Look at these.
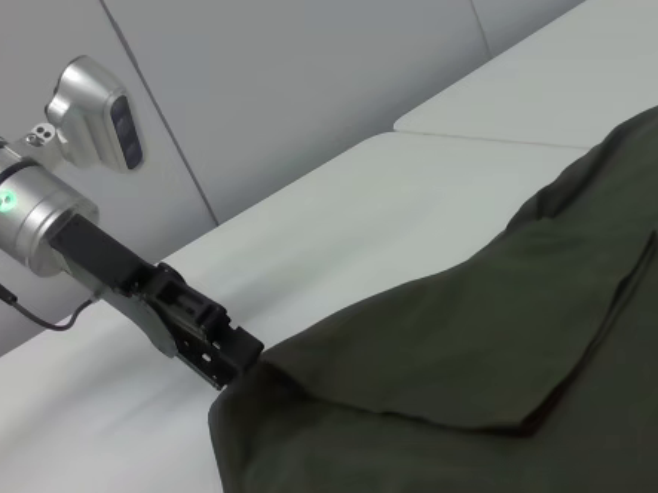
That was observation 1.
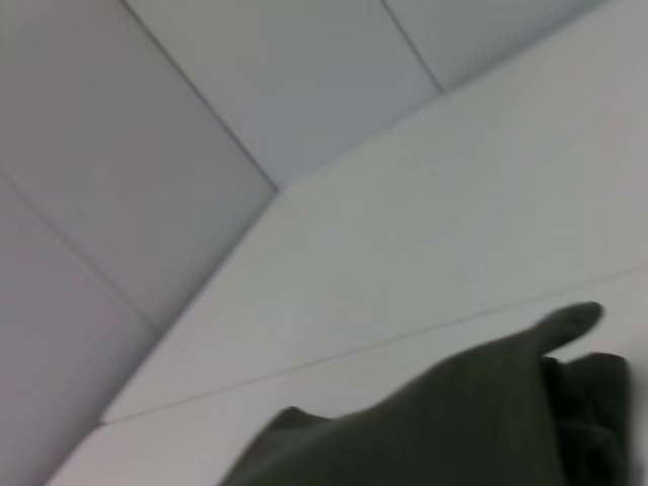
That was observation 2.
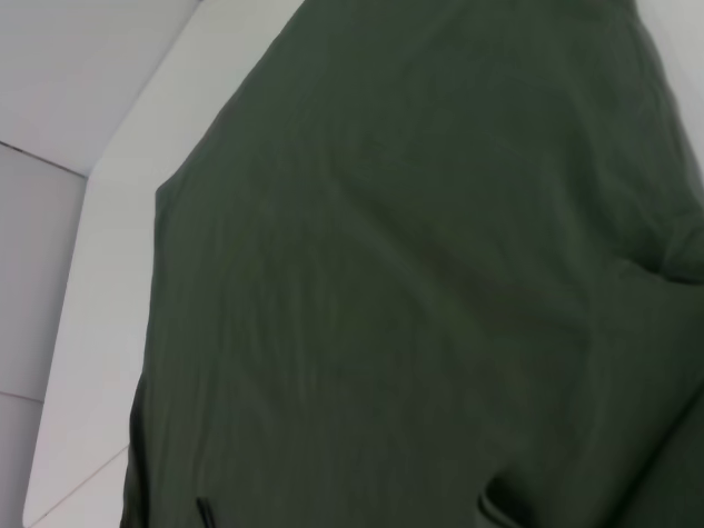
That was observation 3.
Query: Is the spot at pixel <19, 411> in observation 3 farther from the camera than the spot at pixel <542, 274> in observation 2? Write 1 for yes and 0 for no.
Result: 1
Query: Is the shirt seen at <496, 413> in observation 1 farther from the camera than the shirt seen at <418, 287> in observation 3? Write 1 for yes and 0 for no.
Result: 1
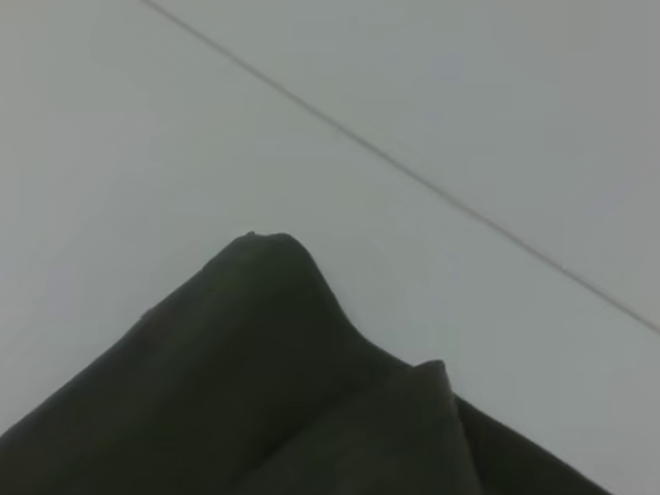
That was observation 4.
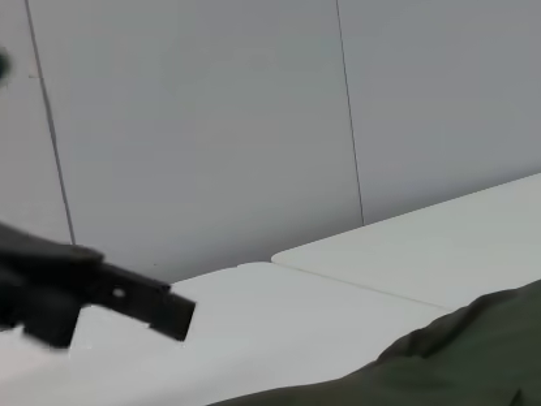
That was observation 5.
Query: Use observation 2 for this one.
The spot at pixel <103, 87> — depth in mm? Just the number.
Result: 1040
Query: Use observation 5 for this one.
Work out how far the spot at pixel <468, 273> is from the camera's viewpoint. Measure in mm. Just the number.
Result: 783
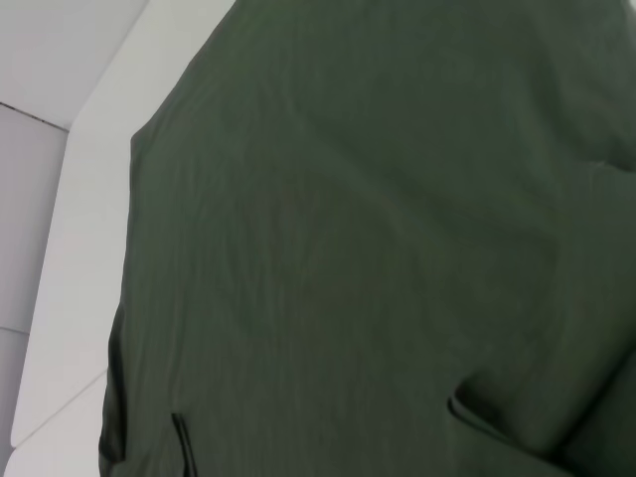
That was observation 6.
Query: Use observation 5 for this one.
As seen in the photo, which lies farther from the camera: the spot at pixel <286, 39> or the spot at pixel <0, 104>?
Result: spot at pixel <286, 39>
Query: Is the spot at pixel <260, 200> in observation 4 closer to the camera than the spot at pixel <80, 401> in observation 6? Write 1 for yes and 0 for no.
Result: 1
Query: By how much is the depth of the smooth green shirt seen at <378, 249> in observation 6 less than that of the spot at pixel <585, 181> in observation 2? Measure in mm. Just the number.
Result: 158
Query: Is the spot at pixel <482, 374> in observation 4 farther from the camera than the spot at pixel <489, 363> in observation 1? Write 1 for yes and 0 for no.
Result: 0
